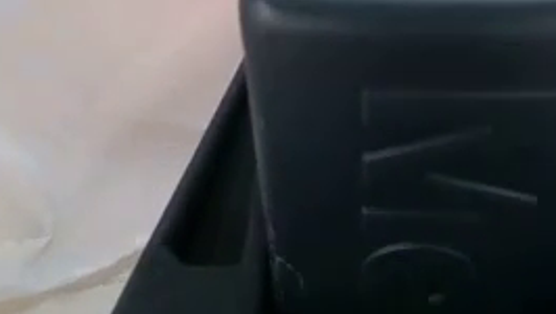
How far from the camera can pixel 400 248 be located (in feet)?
0.221

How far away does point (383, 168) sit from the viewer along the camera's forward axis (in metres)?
0.060

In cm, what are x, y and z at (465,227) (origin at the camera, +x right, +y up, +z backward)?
(1.8, -0.7, -6.4)

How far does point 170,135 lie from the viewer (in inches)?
7.65

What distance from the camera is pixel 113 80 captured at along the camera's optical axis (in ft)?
0.626

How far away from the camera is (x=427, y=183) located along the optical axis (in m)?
0.061

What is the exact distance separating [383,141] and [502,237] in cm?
1.7

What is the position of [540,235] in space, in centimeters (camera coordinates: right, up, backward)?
(2.5, -0.8, -6.5)

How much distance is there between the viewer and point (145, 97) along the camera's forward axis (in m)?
0.198

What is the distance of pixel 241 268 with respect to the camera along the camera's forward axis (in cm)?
8.1

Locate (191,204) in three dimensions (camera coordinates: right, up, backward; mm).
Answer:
(-11, -6, -91)

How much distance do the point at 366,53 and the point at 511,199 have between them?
21 millimetres

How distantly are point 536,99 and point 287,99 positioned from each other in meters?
0.020

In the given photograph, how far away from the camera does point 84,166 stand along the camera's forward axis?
18.0 cm

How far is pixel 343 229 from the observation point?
0.066 meters

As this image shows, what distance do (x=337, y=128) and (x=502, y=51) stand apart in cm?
1.5
